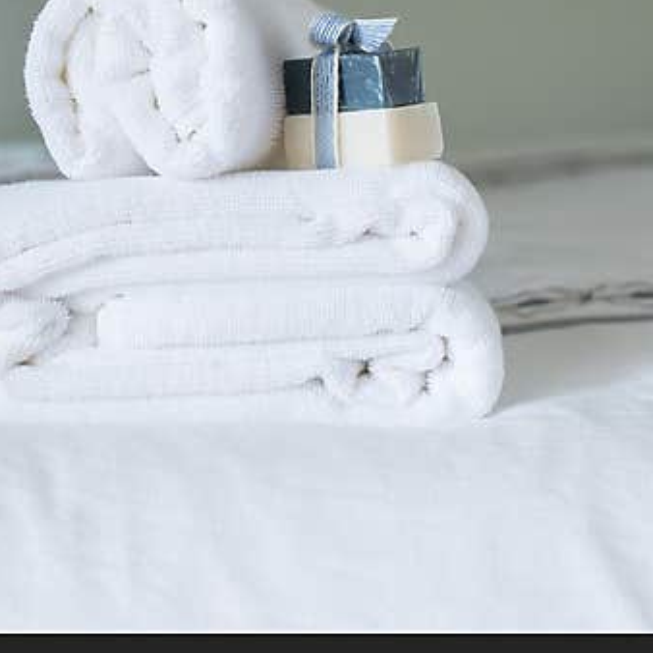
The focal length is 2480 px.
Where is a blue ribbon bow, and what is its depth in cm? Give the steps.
Pixel: (331, 72)
Opposite edges: (317, 167), (354, 20)
Size in the image = sqrt((354 - 317)^2 + (167 - 20)^2) = 152 px
Real size ≈ 7.9 cm
Distance from the camera = focal length * real size / size in the image = 2480 * 7.9 / 152 = 128.9 cm
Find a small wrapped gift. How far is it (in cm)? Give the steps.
Pixel: (356, 101)
Opposite edges: (286, 60), (437, 157)
Size in the image = sqrt((437 - 286)^2 + (157 - 60)^2) = 179 px
Real size ≈ 9.2 cm
Distance from the camera = focal length * real size / size in the image = 2480 * 9.2 / 179 = 127.5 cm
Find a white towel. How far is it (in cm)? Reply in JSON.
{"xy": [209, 302], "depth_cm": 122.8}
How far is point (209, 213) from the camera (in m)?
1.22
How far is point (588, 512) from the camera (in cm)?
114.4
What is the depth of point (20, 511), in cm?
113.9
